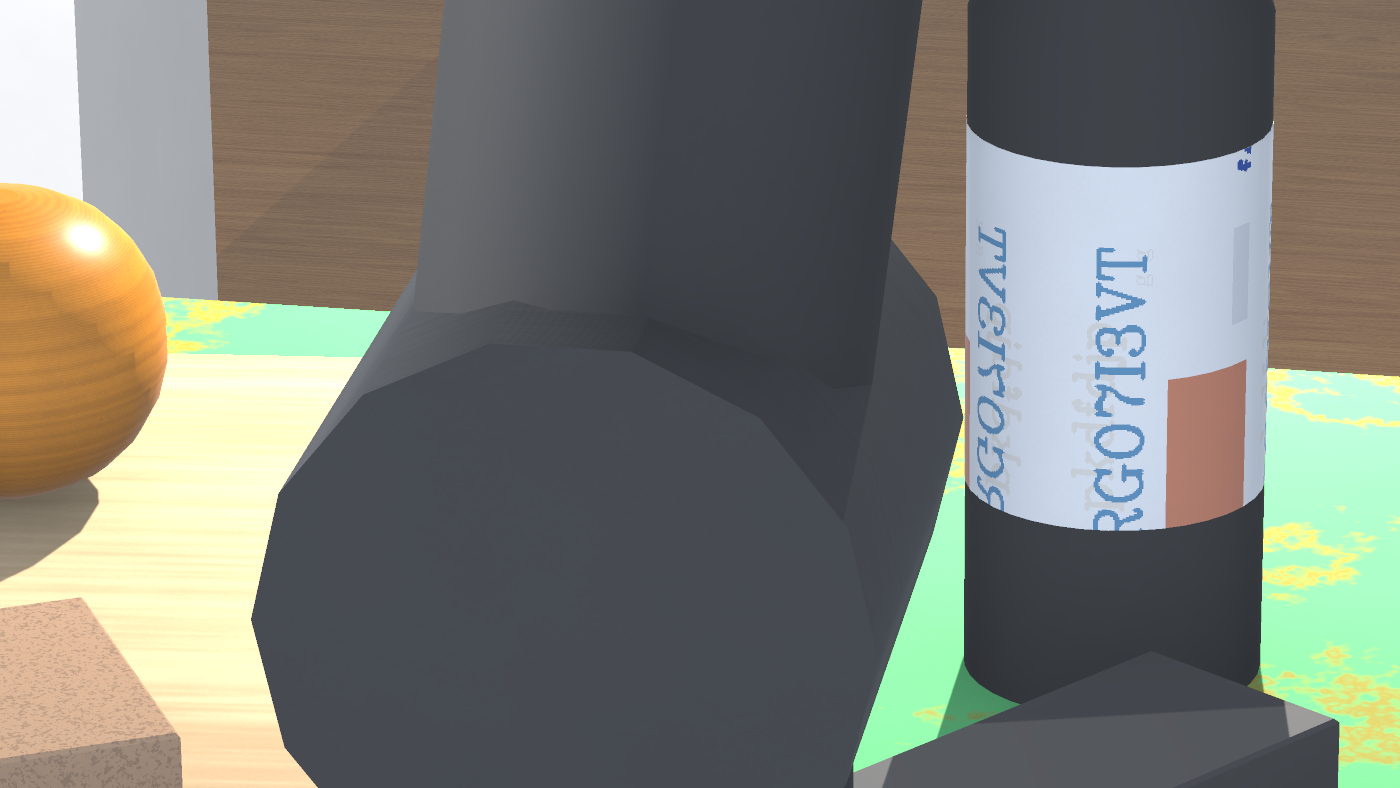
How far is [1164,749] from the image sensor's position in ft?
3.886

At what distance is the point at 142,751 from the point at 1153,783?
0.190 m

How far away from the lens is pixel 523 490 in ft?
3.191

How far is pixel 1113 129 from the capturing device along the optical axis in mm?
1214

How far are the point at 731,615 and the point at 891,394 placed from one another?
6.1 cm

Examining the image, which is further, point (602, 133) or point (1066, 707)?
point (1066, 707)

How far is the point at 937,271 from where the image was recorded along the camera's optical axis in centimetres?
364.3

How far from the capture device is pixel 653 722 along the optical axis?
3.224 ft

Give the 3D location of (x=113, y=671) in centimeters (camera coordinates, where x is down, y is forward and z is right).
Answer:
(5.3, 122.2, -11.3)

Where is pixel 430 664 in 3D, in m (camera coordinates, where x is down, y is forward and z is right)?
(0.042, 0.985, -0.042)

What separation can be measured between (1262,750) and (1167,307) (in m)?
0.095

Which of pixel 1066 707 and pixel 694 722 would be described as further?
pixel 1066 707

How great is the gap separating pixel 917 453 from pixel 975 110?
0.718 ft

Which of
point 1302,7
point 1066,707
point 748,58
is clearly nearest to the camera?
point 748,58

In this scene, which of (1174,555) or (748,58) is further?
(1174,555)

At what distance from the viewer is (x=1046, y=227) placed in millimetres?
1226

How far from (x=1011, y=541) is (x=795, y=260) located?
11.09 inches

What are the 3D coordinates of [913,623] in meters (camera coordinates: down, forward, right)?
(0.047, 1.304, 0.044)

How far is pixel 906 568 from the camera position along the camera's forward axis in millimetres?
1005

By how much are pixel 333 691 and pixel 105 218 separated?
0.392 meters

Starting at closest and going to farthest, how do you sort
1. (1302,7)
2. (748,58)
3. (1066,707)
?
(748,58) → (1066,707) → (1302,7)

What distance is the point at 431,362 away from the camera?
3.184 feet

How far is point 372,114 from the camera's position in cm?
392.6
